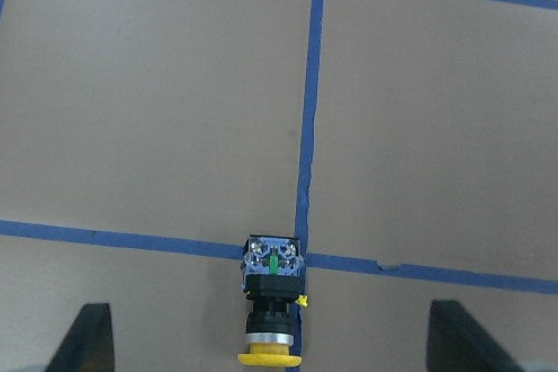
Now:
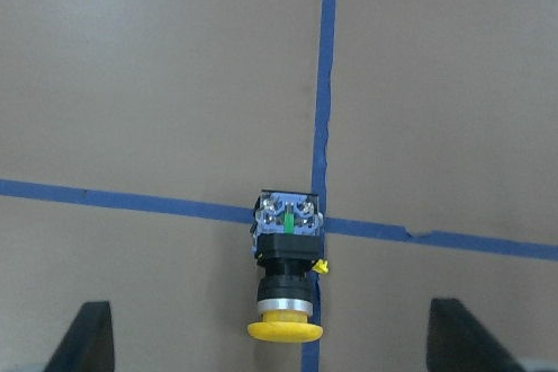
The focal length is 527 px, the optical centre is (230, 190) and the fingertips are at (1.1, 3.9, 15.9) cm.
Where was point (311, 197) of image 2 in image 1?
[293, 241]
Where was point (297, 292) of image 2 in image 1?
[280, 327]
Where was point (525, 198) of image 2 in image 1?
[487, 232]
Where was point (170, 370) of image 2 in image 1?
out of view
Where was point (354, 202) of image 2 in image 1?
[333, 238]
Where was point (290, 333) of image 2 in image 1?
[273, 362]
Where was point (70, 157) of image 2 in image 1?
[80, 200]
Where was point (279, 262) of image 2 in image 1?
[264, 299]
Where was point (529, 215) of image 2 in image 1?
[487, 249]
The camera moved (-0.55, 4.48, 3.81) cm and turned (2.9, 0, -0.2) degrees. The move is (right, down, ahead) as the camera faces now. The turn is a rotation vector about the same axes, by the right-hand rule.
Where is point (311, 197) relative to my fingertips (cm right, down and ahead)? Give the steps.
Same point in image 1: (293, 241)
Lens distortion: small
Corrected for the turn = (293, 241) rotated by (-2.9, 0, 0.2) degrees = (293, 268)
Shift in y = 268 − 197 = 71 px
Pixels from centre = 268 − 190 = 78 px
Depth = (focal length × move down − pixels from centre × move ahead) / shift = (527 × 4.48 − 78 × 3.81) / 71 = (2360.96 − 297.18) / 71 = 2063.78 / 71 = 29.1 cm
Right of the camera = (x − centre x) × depth / focal length = (311 − 230) × 29.1 / 527 = 4.5 cm
Down from the camera = (y − centre y) × depth / focal length = (197 − 190) × 29.1 / 527 = 0.4 cm
From the fingertips = (right, down, depth) − fingertips = (4.5, 0.4, 29.1) − (1.1, 3.9, 15.9) = (3.4, -3.5, 13.2) cm
If I closed now, would that point be between the fingertips? no
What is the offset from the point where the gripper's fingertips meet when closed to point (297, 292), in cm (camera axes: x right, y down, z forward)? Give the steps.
Same point in image 1: (280, 327)
Lens distortion: small
Corrected for the turn = (280, 327) rotated by (-2.9, 0, 0.2) degrees = (280, 356)
Shift in y = 356 − 292 = 64 px
Pixels from centre = 356 − 190 = 166 px
Depth = (focal length × move down − pixels from centre × move ahead) / shift = (527 × 4.48 − 166 × 3.81) / 64 = (2360.96 − 632.46) / 64 = 1728.5 / 64 = 27.0 cm
Right of the camera = (x − centre x) × depth / focal length = (297 − 230) × 27.0 / 527 = 3.4 cm
Down from the camera = (y − centre y) × depth / focal length = (292 − 190) × 27.0 / 527 = 5.2 cm
From the fingertips = (right, down, depth) − fingertips = (3.4, 5.2, 27.0) − (1.1, 3.9, 15.9) = (2.3, 1.3, 11.1) cm
If I closed now, would that point be between the fingertips? no
